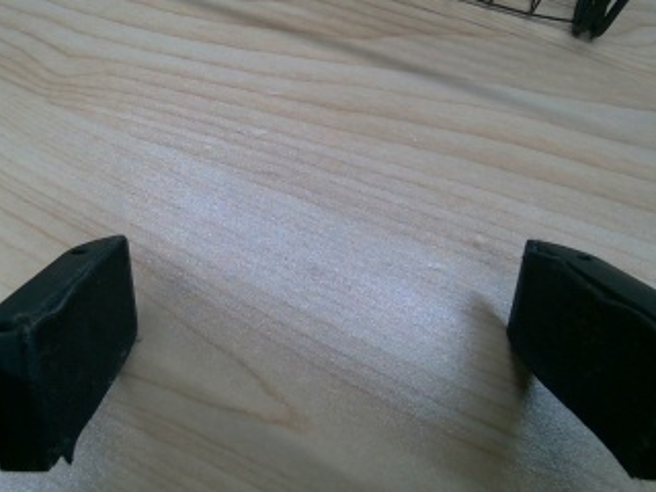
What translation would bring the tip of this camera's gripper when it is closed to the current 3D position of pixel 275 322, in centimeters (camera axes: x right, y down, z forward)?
(-1.0, 1.1, -1.2)

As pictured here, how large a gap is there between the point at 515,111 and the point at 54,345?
13.1 cm

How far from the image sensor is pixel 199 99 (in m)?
0.128

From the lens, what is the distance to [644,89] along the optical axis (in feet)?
0.469

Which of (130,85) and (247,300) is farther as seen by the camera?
(130,85)

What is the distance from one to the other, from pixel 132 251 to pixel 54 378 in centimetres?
5.0

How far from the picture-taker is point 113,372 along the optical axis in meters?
0.076

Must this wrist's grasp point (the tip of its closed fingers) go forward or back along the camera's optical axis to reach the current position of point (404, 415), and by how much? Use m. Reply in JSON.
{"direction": "back", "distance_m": 0.018}

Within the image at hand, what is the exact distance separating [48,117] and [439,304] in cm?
11.9

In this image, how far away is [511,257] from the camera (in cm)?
11.4

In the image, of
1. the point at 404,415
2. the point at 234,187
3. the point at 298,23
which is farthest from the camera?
the point at 298,23

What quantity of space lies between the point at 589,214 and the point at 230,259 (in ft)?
0.303

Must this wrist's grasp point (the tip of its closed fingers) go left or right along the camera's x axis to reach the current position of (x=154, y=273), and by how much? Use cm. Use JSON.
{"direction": "left", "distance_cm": 3.9}

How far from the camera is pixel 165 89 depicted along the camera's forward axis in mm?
128

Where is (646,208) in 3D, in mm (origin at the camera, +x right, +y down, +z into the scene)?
(82, -10, 123)

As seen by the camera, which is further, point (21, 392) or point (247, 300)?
point (247, 300)

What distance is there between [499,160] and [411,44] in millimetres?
49

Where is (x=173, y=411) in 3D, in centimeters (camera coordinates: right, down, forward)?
(-3.2, 3.5, 9.1)

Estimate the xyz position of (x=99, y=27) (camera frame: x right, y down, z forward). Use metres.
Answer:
(-0.074, -0.071, 0.138)

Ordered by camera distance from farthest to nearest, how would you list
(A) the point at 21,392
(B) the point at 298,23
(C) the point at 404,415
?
(B) the point at 298,23 → (C) the point at 404,415 → (A) the point at 21,392

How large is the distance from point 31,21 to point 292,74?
8.9 cm

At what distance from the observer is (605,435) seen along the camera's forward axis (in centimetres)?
7.2

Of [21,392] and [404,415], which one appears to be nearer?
[21,392]

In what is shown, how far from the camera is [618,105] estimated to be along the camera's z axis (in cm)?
13.9

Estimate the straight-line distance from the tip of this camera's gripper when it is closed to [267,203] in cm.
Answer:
2.2

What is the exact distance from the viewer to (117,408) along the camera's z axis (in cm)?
8.9

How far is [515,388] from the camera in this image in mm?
100
